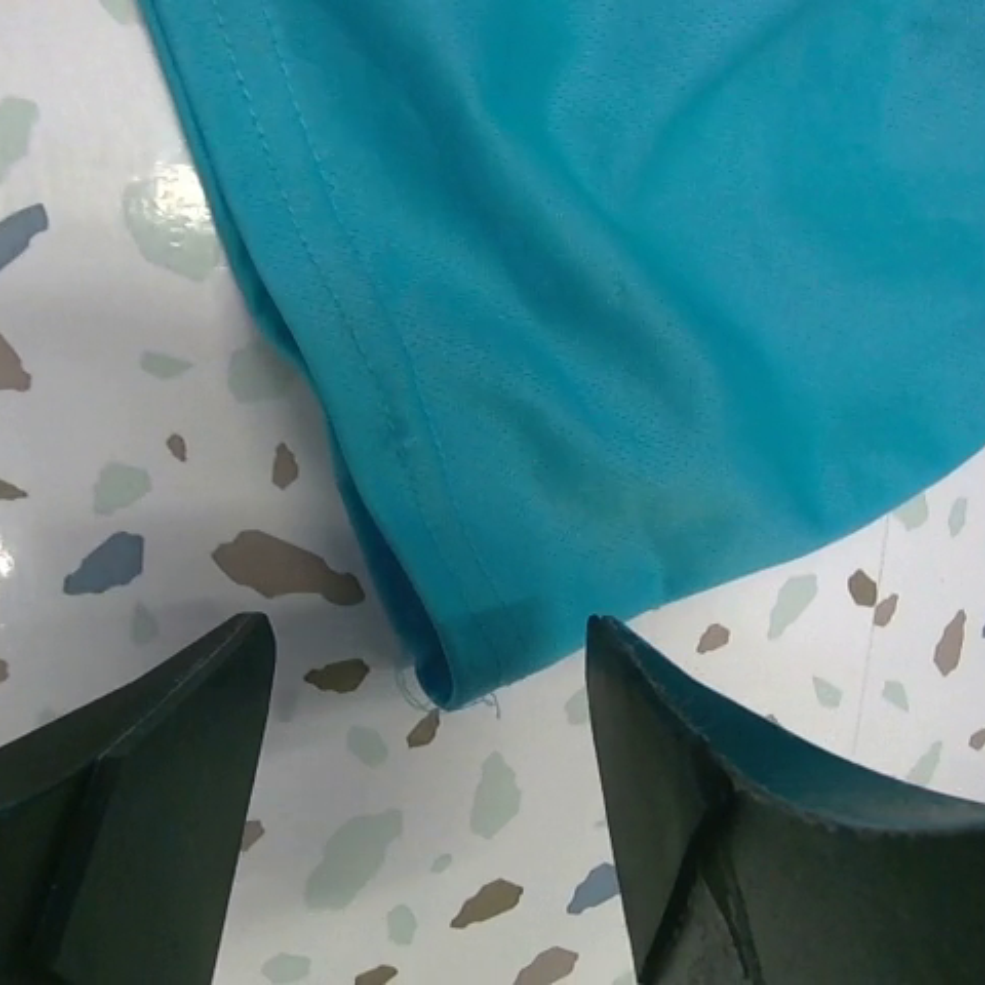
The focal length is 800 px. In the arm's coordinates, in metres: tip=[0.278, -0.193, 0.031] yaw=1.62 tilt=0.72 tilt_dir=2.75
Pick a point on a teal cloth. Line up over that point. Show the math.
Teal cloth: at (647, 288)
Where the gripper would land: (394, 596)
Error right in the picture ≈ 0.052 m
Error up in the picture ≈ 0.064 m
Picture right, in the arm's axes = (cos(yaw), sin(yaw)) = (cos(1.62), sin(1.62)) = (-0.049, 0.999)
Picture up, in the arm's axes = (-sin(yaw), cos(yaw)) = (-0.999, -0.049)
Move = error right × picture right + error up × picture up = 0.052 × (-0.049, 0.999) + 0.064 × (-0.999, -0.049) = (-0.066, 0.049) m
Goal = tip + move = (0.278, -0.193) + (-0.066, 0.049) = (0.212, -0.144) m
Distance to move = √((-0.066)² + 0.049²) = 0.082 m
Lined up to begin with (within 0.02 m)? 0.082 ≥ 0.02, so no
